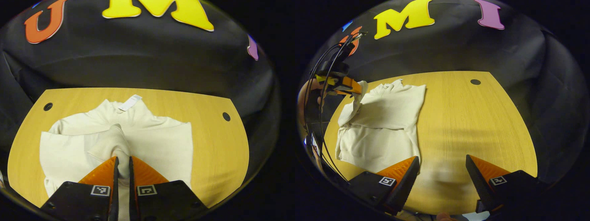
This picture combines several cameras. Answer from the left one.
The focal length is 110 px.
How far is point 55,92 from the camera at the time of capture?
1.391 ft

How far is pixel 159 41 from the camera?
0.870ft

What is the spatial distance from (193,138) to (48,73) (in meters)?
0.723

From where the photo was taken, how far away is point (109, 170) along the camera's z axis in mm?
92

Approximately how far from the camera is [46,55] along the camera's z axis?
0.808ft

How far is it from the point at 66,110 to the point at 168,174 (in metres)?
0.468

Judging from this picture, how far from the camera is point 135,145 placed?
28.1 centimetres

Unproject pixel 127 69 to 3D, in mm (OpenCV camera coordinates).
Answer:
(-66, -172, 360)

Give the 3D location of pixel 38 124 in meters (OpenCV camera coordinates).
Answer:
(-0.474, 0.067, 0.285)

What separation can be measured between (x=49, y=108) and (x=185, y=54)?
2.094 feet

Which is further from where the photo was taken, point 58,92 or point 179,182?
point 58,92

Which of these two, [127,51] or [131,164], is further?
[127,51]

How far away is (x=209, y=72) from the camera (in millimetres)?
361

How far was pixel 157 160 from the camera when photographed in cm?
26.1

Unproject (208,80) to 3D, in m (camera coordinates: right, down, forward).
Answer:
(0.271, -0.146, 0.388)

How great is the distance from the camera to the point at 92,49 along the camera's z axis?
27.6cm

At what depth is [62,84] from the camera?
401mm

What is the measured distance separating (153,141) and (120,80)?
0.291m

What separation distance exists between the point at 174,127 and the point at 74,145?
1.066 ft

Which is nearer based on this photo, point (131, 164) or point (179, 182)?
point (179, 182)

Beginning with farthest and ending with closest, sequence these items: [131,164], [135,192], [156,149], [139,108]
[139,108] → [156,149] → [131,164] → [135,192]

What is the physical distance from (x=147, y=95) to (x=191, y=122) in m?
0.222

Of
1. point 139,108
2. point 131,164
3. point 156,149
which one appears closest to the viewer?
point 131,164
